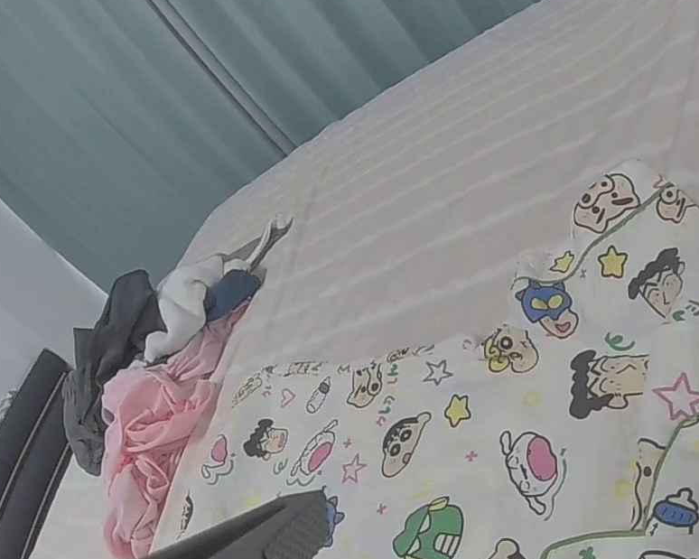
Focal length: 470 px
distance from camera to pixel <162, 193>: 2.14 metres.
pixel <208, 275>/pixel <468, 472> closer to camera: Pixel <468, 472>.
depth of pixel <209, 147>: 1.88 metres.
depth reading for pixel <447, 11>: 1.29 metres.
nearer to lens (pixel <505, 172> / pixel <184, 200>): Pixel <505, 172>.
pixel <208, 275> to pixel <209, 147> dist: 1.25 metres.
